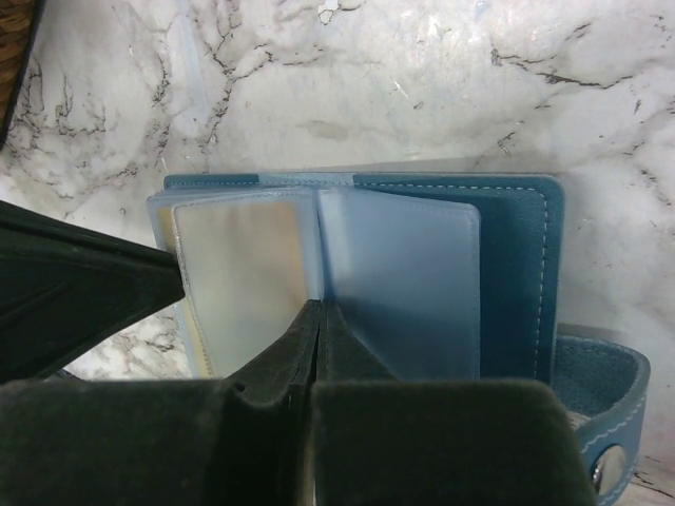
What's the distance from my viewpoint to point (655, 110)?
3.4 inches.

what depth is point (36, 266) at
4.7 inches.

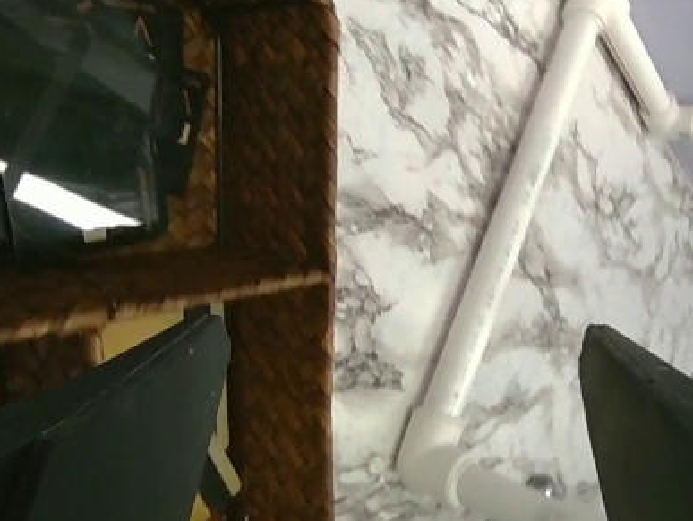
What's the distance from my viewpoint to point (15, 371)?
10.0 inches.

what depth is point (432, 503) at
19.0 inches.

